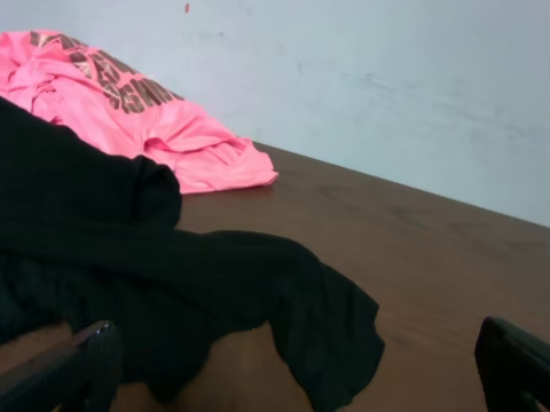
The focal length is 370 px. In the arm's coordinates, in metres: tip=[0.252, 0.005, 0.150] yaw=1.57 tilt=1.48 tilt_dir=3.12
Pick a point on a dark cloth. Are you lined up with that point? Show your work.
Dark cloth: pixel (55, 246)
Where the gripper would land if lowered vertically: below the picture
Offset right in the picture ≈ -0.122 m
Offset up in the picture ≈ 0.119 m
Picture right, in the arm's axes = (cos(yaw), sin(yaw)) = (cos(1.57), sin(1.57)) = (0.001, 1.000)
Picture up, in the arm's axes = (-sin(yaw), cos(yaw)) = (-1.000, 0.001)
Move = offset right · picture right + offset up · picture up = -0.122 · (0.001, 1.000) + 0.119 · (-1.000, 0.001) = (-0.119, -0.122) m
Goal = tip + move = (0.252, 0.005) + (-0.119, -0.122) = (0.133, -0.117) m
Distance to move = √((-0.119)² + (-0.122)²) = 0.170 m
Lined up (within 0.02 m)? 0.170 ≥ 0.02, so no
